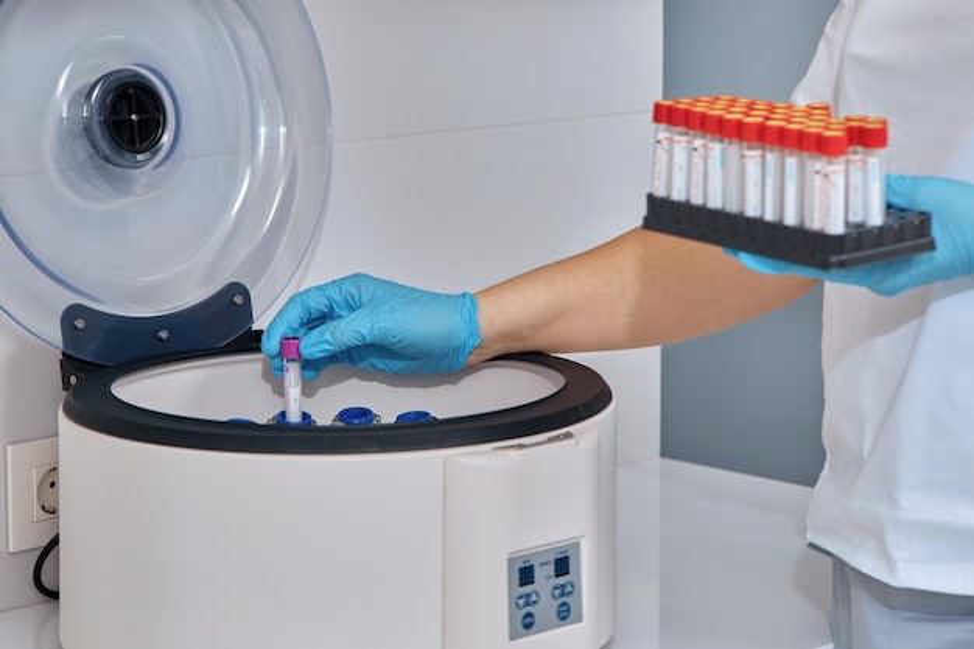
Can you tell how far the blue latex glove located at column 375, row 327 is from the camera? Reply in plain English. It's 5.7 feet away.
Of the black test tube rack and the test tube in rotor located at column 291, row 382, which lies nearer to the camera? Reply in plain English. The black test tube rack, it seems.
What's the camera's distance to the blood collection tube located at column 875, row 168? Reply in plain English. It's about 4.8 feet away.
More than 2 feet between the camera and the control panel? yep
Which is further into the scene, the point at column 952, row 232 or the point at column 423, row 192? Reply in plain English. That's the point at column 423, row 192.
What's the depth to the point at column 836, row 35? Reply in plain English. The camera is 5.8 feet from the point at column 836, row 35.
